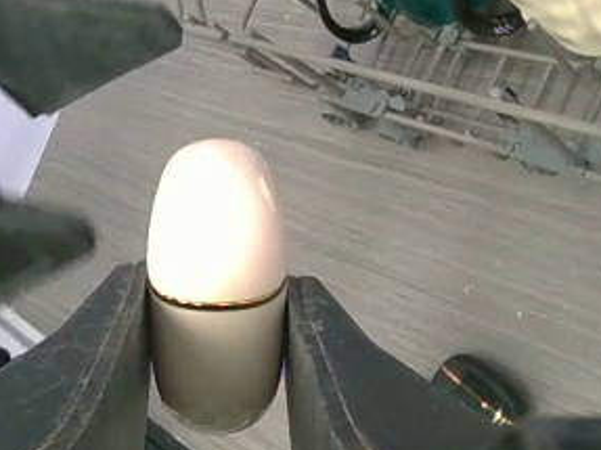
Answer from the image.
camera to point [329, 275] longer than camera to point [266, 9]? Return a boolean.
False

What distance separates point [28, 97] from the camera?
28.9 centimetres.

Can you tell how far point [334, 222] is from the camera?
53.9 centimetres.

